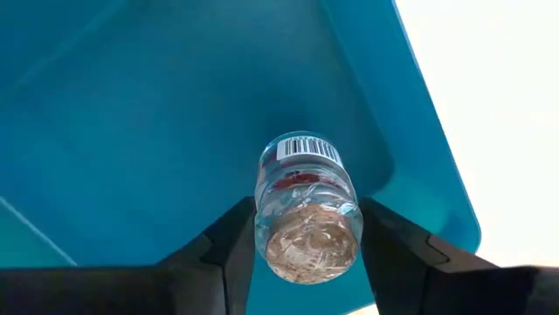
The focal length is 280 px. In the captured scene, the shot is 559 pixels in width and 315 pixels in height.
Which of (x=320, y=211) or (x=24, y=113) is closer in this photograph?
(x=320, y=211)

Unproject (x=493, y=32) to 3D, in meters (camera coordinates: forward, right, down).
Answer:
(0.150, 0.113, -0.067)

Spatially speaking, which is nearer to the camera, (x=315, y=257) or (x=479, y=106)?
(x=315, y=257)

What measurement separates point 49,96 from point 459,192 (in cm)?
21.8

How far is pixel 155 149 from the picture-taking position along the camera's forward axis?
17.4 cm

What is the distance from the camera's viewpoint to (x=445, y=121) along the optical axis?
0.554ft

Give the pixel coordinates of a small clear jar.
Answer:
(305, 210)

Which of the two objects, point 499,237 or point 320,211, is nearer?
point 320,211

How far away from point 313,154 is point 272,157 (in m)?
0.02

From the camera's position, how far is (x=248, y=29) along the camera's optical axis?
0.15 m

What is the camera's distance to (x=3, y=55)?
0.14m

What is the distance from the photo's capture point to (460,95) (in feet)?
0.53

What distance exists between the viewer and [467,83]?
0.525ft

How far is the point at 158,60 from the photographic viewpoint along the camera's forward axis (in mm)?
154

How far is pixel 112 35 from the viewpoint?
148mm

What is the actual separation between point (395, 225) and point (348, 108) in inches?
3.83

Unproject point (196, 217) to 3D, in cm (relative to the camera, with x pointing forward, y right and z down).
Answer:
(19.4, -5.9, 4.0)

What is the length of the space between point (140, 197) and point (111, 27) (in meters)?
0.10
